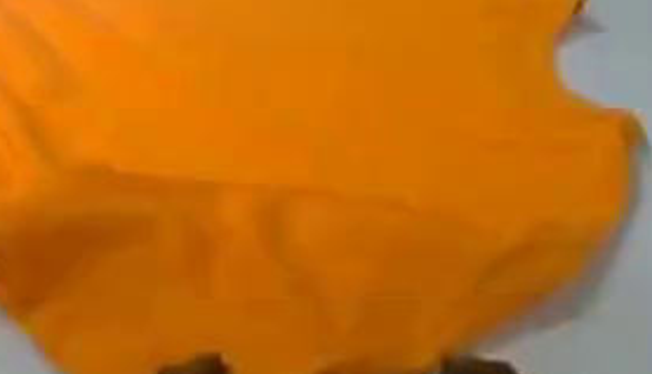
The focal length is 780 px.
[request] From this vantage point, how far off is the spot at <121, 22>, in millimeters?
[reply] 428mm
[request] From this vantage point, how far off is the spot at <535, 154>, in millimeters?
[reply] 338mm
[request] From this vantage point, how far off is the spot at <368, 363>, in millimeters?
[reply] 226mm
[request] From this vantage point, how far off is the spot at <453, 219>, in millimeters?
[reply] 293mm
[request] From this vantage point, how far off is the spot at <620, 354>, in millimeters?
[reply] 246mm
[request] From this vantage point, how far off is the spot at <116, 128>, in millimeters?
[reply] 334mm
